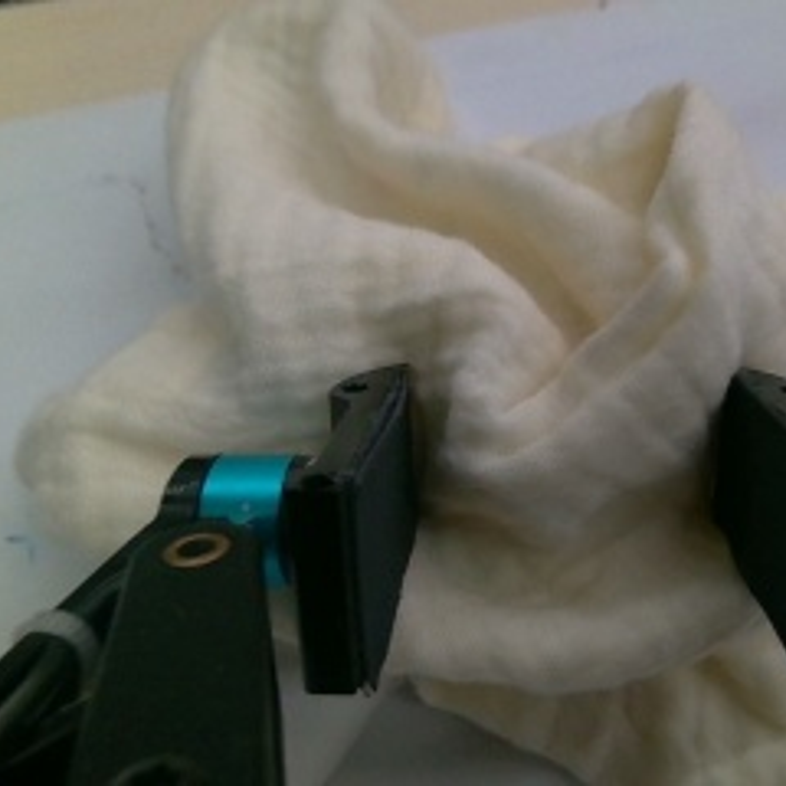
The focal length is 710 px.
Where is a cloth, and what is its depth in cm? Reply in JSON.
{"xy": [581, 266], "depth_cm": 11.5}
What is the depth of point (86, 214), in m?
0.162
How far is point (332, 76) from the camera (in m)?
0.144
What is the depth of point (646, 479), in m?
0.095
